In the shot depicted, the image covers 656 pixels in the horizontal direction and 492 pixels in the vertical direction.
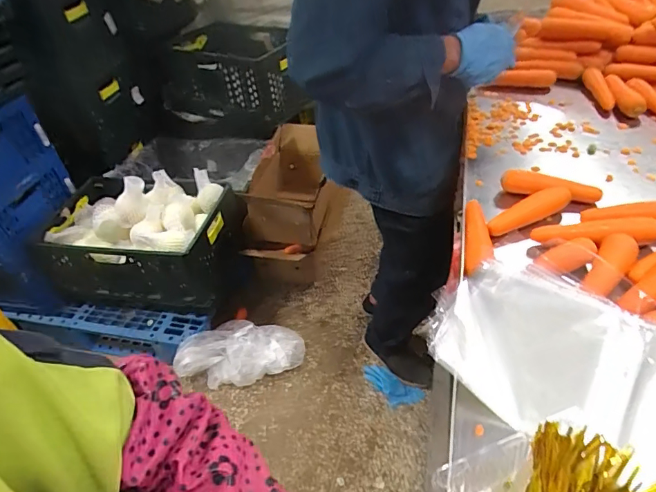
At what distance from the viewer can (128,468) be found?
0.30 meters

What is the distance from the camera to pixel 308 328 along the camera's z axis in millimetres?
1653

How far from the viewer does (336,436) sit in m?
1.38

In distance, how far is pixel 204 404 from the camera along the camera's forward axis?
36.1 cm

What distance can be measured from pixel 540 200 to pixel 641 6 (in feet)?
2.74

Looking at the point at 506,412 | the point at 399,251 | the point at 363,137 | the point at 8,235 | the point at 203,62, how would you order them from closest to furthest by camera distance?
1. the point at 506,412
2. the point at 363,137
3. the point at 399,251
4. the point at 8,235
5. the point at 203,62

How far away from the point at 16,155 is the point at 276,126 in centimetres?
87.5

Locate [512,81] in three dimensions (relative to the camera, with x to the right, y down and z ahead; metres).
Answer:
(0.433, -0.387, 1.061)

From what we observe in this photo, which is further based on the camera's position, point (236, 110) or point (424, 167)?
point (236, 110)

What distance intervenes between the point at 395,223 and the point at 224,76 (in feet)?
3.61

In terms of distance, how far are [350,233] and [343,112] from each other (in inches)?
46.35

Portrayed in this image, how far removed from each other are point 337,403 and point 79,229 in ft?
3.37

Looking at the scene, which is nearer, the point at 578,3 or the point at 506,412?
the point at 506,412

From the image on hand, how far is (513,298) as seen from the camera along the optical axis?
589 mm

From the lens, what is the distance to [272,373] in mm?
1511

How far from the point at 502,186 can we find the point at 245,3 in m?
1.61

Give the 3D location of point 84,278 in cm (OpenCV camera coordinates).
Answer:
(-81.9, 11.0, 152.1)

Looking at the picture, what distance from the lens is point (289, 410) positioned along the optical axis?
4.715 ft

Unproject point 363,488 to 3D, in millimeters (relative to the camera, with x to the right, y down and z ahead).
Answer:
(98, 675, 1259)

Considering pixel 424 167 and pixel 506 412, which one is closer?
pixel 506 412

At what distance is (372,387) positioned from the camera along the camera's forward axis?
1.48m

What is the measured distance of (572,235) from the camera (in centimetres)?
67.7

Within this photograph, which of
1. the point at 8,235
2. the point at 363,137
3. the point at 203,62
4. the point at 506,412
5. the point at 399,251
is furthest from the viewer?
the point at 203,62
